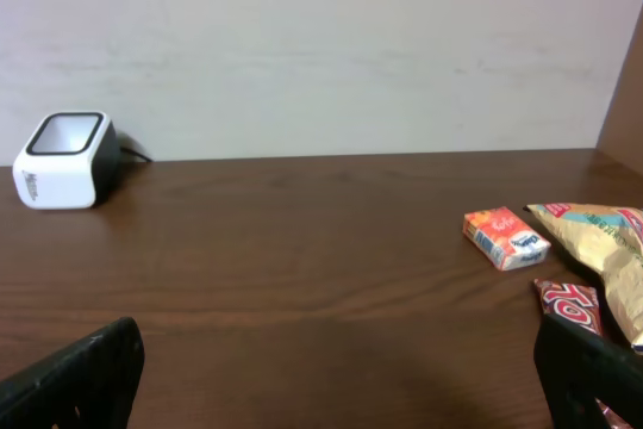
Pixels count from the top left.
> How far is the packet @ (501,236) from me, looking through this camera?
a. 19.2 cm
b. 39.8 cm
b
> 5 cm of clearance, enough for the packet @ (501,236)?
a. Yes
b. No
b
